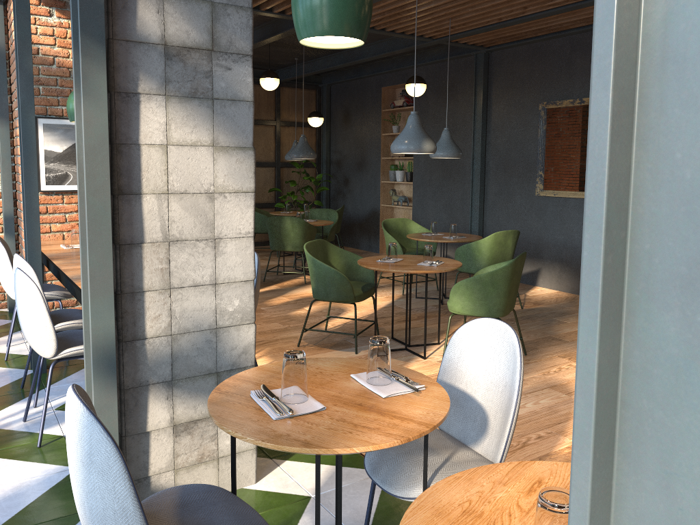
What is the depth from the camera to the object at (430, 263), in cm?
460.6
